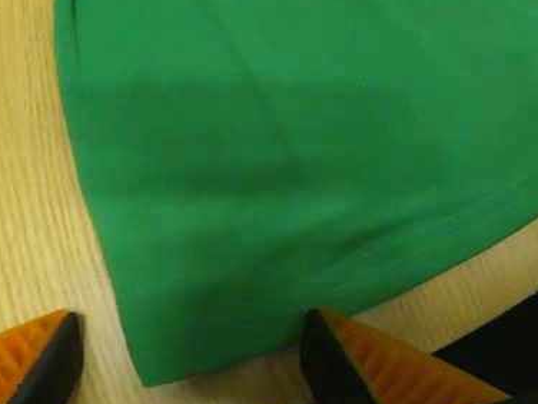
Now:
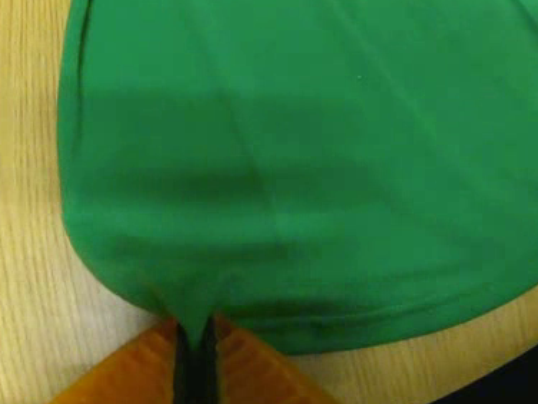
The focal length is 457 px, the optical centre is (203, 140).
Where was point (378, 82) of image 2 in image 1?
[376, 7]
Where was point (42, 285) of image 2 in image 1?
[61, 227]
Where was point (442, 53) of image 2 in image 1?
out of view
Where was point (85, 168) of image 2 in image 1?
[95, 108]
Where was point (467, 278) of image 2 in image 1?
[497, 190]
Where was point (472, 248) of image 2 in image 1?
[498, 160]
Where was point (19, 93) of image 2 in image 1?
[25, 49]
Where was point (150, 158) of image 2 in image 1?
[159, 92]
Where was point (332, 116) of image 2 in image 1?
[335, 40]
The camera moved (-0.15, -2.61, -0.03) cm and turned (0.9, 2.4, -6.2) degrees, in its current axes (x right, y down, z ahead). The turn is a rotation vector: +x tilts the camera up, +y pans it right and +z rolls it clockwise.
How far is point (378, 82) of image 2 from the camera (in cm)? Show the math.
Match in image 1: (376, 7)
Lens distortion: too large to triangulate
Estimated depth: about 18.8 cm
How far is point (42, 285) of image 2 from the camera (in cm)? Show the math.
Match in image 1: (61, 227)
Lens distortion: too large to triangulate
Estimated depth: about 14.0 cm
